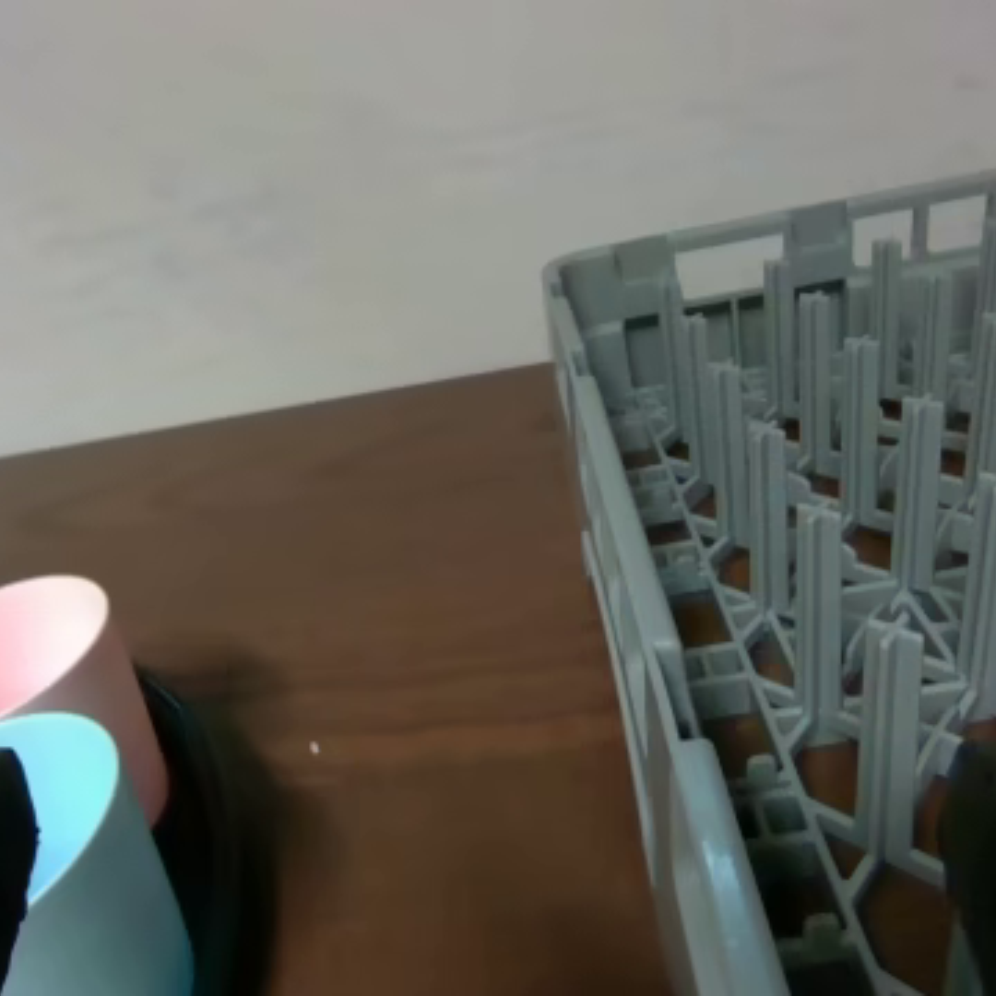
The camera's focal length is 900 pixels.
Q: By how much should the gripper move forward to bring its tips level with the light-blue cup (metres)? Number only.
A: 0.075
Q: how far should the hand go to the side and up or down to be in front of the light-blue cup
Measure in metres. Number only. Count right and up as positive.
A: -0.091, -0.112
